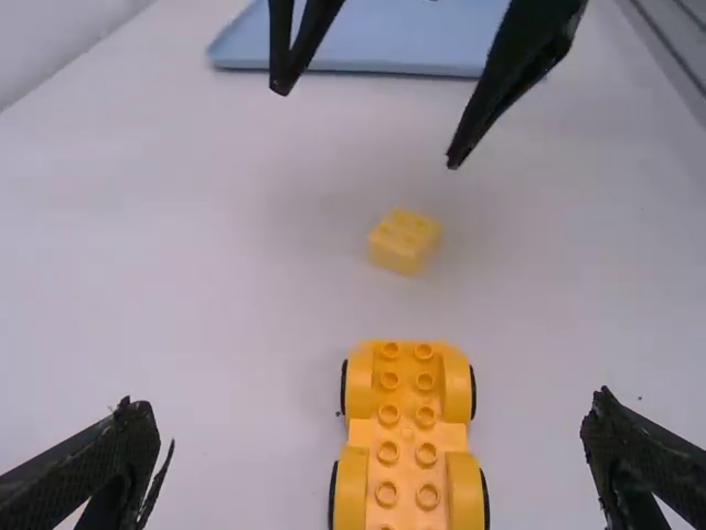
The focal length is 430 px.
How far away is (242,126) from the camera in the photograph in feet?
1.29

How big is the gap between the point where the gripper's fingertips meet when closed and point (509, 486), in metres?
0.13

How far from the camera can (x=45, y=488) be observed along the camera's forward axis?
64 mm

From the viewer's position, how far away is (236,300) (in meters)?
0.26

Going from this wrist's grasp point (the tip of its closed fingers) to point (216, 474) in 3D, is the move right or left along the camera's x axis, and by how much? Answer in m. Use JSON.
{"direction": "left", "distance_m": 0.067}

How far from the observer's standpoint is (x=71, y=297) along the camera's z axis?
0.871ft

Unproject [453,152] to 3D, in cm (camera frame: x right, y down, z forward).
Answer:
(3.9, -5.0, 18.5)

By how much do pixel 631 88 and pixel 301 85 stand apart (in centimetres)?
33.1

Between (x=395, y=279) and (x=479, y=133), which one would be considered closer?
(x=479, y=133)

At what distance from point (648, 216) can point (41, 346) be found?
396mm

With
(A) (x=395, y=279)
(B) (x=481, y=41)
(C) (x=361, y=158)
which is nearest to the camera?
(A) (x=395, y=279)

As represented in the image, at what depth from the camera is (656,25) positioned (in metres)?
0.49

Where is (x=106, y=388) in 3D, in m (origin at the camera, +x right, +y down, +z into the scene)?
(-0.134, 0.062, 0.224)

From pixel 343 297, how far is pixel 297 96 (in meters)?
0.26

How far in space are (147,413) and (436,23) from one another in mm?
574

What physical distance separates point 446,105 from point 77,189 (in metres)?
0.33

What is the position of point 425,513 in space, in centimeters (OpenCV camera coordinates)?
(2.3, 9.1, 16.0)

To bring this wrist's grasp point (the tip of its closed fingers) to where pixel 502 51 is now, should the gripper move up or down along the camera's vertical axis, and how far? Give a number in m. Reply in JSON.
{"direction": "up", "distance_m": 0.116}

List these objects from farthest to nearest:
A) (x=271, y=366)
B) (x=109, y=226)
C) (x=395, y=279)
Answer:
(x=109, y=226) > (x=395, y=279) > (x=271, y=366)

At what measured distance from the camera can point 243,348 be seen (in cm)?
23.8

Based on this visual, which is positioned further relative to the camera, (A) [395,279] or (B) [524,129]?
(B) [524,129]

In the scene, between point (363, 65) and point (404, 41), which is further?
point (404, 41)

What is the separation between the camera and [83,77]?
0.48 meters

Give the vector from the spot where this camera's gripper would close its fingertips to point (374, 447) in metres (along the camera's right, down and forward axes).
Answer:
(0.005, 0.040, 0.085)

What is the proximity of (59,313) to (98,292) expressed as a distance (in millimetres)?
24

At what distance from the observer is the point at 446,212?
30.8cm

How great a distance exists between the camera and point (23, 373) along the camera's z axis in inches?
9.09
